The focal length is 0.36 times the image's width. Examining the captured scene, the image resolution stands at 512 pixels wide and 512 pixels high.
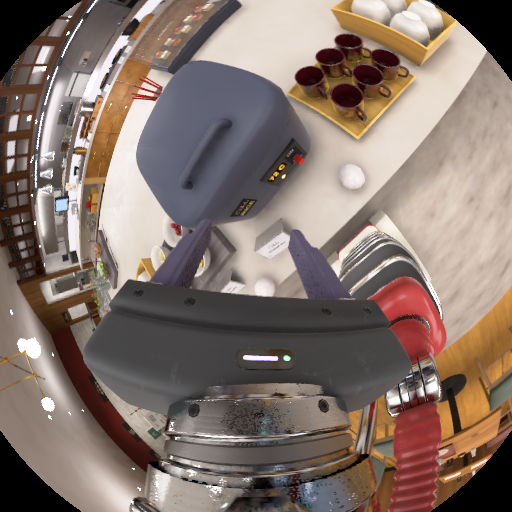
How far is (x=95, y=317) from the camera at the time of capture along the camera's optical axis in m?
4.66

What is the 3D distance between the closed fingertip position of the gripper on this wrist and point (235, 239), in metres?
0.38

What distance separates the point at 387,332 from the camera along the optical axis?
6.4cm

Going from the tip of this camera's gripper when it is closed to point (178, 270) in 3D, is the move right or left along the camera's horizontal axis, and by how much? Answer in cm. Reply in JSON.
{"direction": "left", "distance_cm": 4.2}

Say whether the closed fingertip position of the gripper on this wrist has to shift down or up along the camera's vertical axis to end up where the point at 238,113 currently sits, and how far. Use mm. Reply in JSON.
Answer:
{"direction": "up", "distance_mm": 184}

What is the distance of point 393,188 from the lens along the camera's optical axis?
0.93 metres

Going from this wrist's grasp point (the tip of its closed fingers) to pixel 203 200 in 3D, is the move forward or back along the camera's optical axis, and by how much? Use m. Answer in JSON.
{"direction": "forward", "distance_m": 0.084}

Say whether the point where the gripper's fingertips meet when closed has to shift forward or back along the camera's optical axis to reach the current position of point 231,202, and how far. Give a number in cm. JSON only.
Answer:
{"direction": "forward", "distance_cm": 12.6}

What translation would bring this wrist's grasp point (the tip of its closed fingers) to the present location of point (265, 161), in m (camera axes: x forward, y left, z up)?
(0.086, -0.022, 0.138)

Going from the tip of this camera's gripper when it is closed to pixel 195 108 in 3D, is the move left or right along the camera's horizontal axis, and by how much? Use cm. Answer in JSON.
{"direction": "left", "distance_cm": 10.1}

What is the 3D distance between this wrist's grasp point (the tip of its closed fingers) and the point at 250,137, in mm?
147

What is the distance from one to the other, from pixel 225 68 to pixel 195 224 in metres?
0.31

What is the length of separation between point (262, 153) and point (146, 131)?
1.032ft

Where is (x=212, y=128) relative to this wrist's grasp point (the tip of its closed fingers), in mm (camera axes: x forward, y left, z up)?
(7, 55, 153)

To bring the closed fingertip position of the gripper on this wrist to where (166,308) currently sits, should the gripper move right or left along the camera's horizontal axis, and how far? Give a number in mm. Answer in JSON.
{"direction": "left", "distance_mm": 29}

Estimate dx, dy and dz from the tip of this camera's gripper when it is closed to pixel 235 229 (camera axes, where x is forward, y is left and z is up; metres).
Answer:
(0.363, 0.058, 0.057)

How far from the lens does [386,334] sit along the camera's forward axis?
63 millimetres

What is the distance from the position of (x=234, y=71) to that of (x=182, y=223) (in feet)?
0.98

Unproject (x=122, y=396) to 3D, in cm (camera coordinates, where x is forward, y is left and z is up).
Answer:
(4.7, 5.5, -5.8)

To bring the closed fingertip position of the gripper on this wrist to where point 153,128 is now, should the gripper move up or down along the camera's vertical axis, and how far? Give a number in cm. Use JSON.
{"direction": "up", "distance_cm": 26.6}
